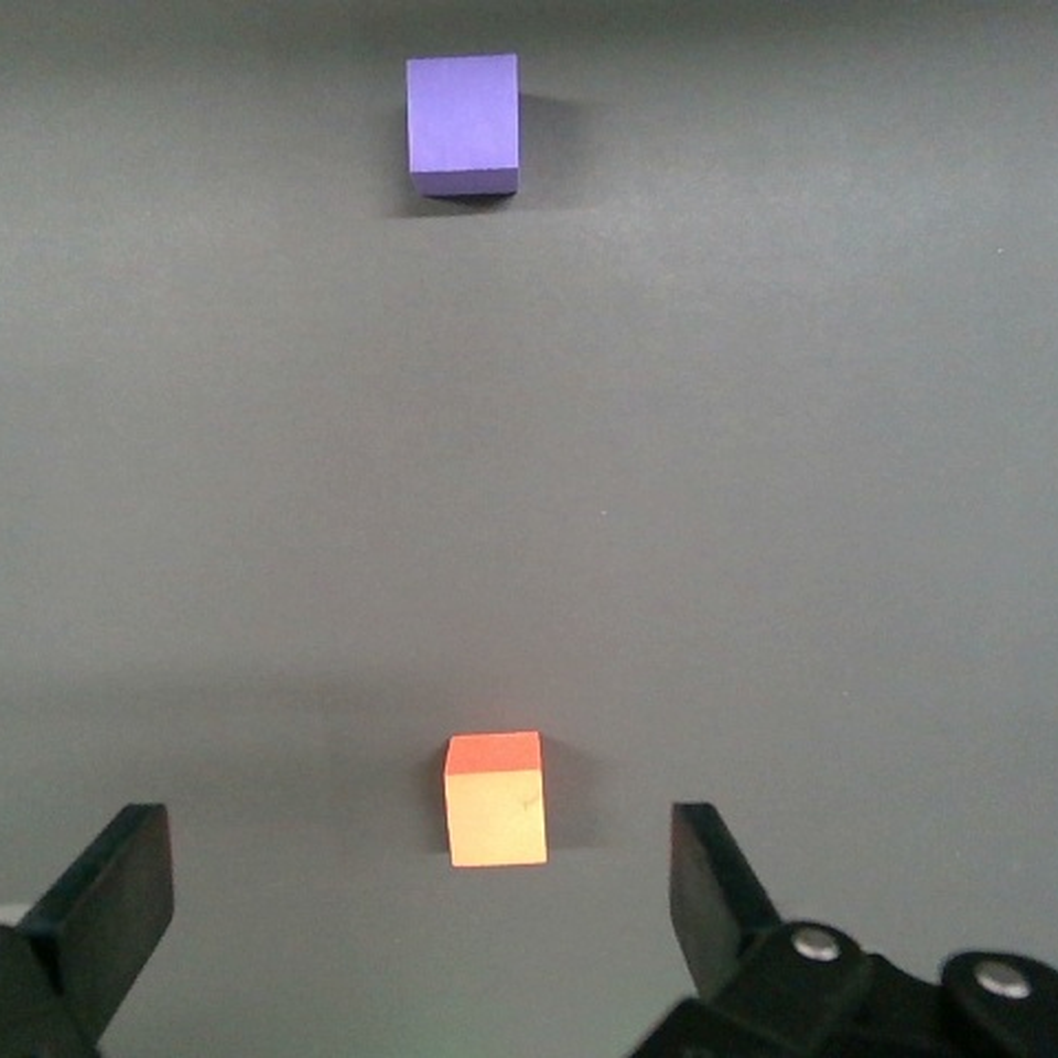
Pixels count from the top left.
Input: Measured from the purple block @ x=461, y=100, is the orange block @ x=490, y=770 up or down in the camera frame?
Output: down
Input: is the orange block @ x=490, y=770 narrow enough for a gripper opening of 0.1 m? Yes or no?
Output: yes
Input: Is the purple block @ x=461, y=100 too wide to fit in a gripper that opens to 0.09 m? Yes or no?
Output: no
